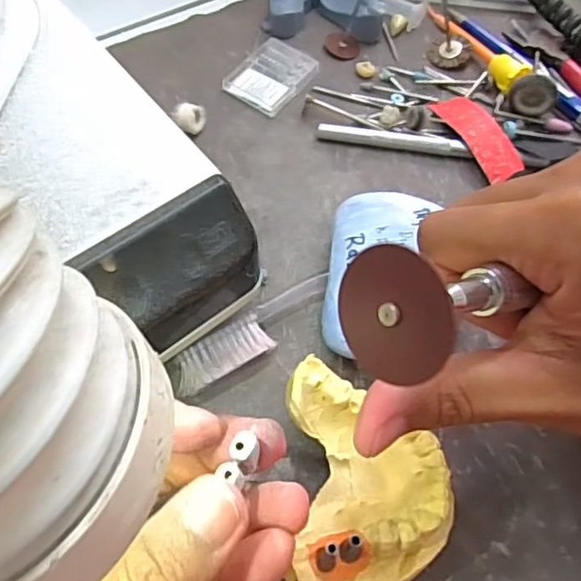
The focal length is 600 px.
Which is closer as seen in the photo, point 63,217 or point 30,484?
point 30,484

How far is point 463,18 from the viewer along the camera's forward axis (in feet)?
1.116

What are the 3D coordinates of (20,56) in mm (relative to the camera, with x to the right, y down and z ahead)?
(-105, -90, 219)

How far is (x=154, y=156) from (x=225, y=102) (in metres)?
0.115

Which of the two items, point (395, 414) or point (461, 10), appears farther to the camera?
point (461, 10)

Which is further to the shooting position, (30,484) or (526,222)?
(526,222)

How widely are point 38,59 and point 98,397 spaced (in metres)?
0.172

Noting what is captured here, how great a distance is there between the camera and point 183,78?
312 mm

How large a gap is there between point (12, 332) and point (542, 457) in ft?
0.684

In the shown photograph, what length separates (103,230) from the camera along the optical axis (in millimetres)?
190

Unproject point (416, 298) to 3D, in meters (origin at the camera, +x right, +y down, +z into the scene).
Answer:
(0.028, 0.001, 0.132)

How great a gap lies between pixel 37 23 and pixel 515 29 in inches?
10.59

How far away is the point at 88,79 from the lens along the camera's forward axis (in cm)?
22.3

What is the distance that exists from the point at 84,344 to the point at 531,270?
0.115 m

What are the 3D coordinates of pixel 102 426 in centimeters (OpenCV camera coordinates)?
(-3.1, 2.2, 10.3)

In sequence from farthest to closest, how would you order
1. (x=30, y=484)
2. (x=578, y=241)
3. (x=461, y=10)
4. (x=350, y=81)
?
(x=461, y=10) → (x=350, y=81) → (x=578, y=241) → (x=30, y=484)

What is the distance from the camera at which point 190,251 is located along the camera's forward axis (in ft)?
0.654

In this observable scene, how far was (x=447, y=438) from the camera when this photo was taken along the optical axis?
0.782ft

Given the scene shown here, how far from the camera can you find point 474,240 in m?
0.170

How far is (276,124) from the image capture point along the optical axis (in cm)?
30.3

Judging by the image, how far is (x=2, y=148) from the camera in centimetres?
20.3

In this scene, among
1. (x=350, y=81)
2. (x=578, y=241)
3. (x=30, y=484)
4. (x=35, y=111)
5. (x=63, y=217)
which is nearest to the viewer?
(x=30, y=484)
